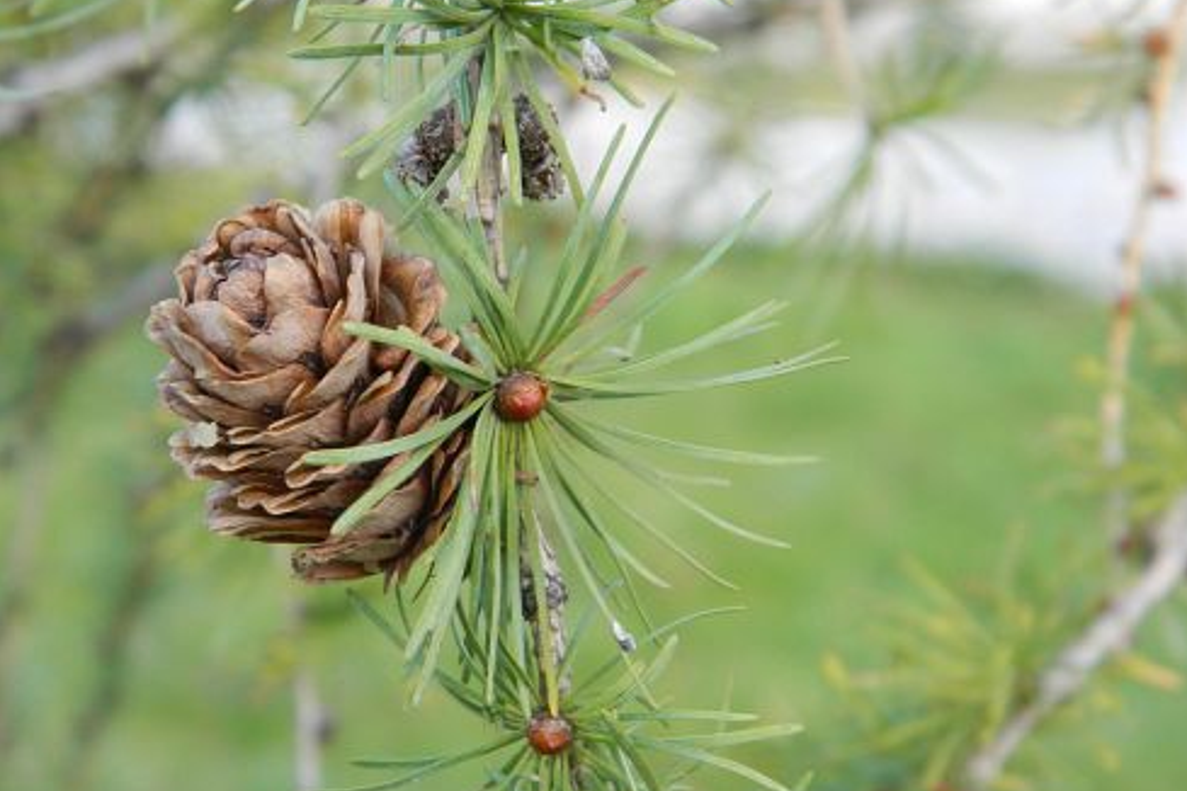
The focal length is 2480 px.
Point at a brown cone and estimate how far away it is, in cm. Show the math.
Location: (309, 382)
Opposite edges: (260, 207), (362, 576)
Size in the image = √((362 - 260)² + (576 - 207)²) = 383 px
Real size ≈ 2.9 cm
Depth = focal length × real size / size in the image = 2480 × 2.9 / 383 = 18.8 cm
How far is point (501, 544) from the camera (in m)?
0.185
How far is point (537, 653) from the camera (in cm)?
19.0
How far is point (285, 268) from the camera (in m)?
0.188
